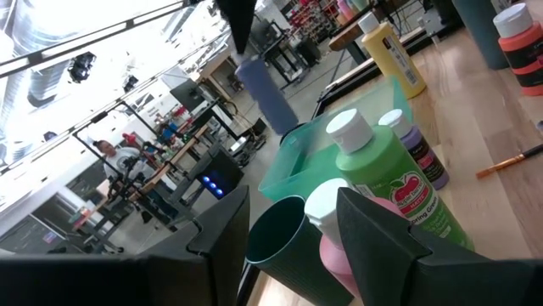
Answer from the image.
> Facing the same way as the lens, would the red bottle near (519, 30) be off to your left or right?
right
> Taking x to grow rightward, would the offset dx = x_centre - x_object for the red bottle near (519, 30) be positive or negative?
negative
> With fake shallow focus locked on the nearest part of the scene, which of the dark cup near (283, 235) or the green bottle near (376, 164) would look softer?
the dark cup
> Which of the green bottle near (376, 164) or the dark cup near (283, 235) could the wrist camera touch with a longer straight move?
the dark cup
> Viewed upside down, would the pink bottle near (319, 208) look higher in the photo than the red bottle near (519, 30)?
yes
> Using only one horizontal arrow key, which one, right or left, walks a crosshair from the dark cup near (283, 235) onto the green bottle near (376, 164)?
right
